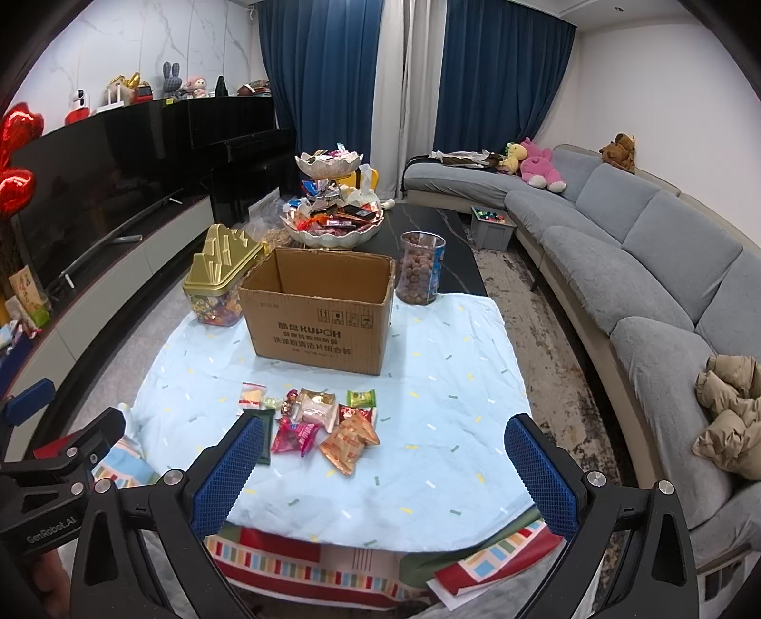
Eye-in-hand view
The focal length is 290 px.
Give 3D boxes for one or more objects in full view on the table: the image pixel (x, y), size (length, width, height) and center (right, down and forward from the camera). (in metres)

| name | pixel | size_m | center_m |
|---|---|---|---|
| orange snack packet | [345, 445] | [0.072, 0.060, 0.040] | [-0.040, 0.179, 0.365] |
| pink candy wrapper | [301, 437] | [0.060, 0.047, 0.032] | [-0.121, 0.178, 0.369] |

